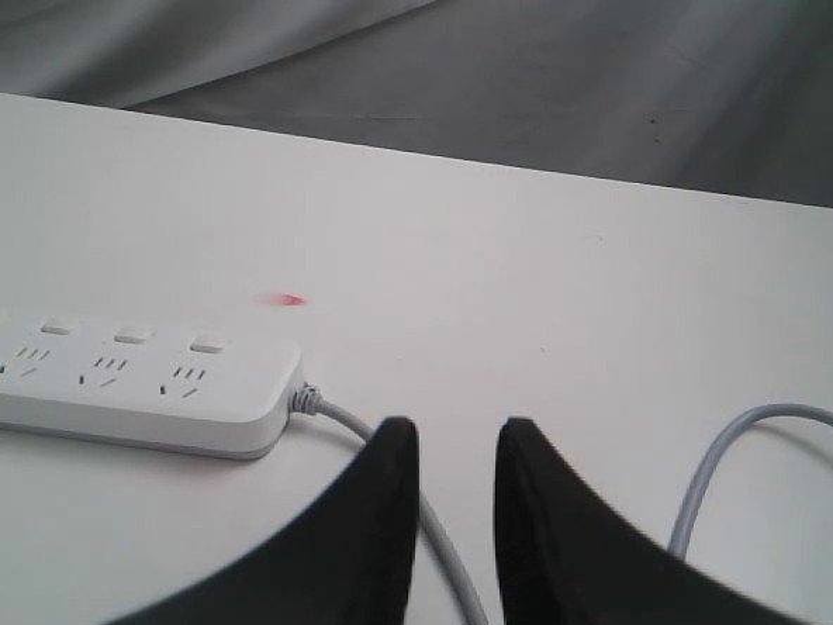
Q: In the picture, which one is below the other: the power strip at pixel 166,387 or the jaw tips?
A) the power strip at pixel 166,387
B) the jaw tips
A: B) the jaw tips
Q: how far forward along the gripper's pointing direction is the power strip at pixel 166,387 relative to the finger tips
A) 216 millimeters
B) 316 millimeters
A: A) 216 millimeters
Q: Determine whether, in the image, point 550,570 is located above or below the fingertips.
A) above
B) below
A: B) below
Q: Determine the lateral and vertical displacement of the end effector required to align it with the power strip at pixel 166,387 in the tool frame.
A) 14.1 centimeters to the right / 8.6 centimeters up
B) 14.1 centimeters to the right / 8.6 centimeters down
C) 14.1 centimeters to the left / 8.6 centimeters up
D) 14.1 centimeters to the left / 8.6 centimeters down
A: D) 14.1 centimeters to the left / 8.6 centimeters down
